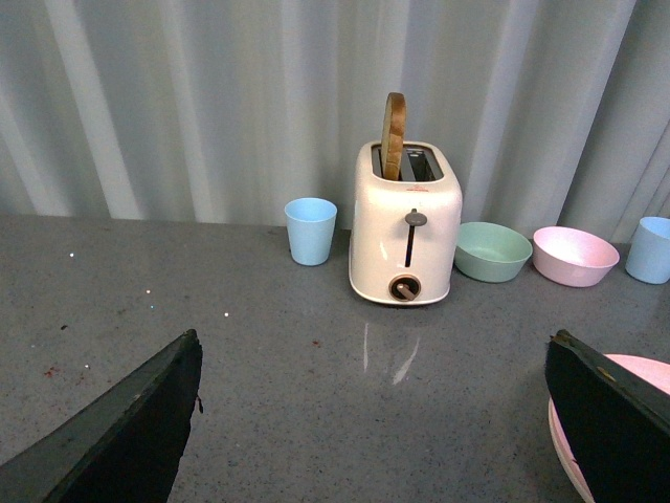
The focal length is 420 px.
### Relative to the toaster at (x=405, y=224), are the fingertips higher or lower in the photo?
lower

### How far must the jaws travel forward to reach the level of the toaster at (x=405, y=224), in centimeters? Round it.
approx. 36 cm

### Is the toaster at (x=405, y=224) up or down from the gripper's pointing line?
down

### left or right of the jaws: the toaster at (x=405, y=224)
right

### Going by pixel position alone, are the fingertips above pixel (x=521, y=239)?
no

